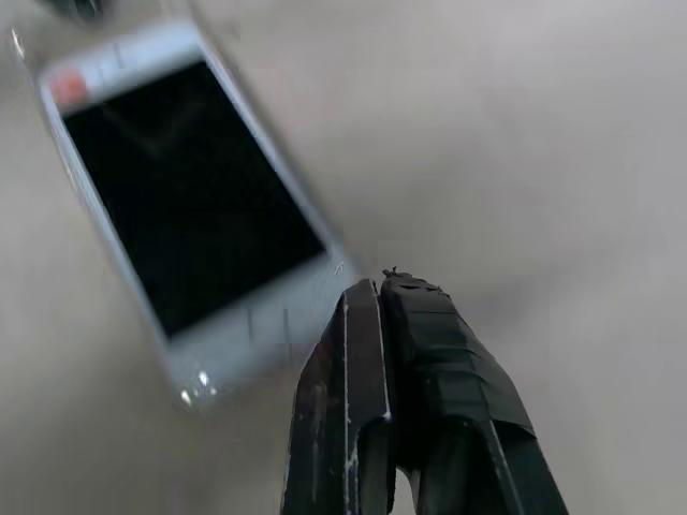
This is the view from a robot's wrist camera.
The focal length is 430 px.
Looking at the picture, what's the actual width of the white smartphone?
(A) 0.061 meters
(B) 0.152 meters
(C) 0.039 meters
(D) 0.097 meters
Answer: A
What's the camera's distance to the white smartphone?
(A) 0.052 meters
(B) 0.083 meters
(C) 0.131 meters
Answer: C
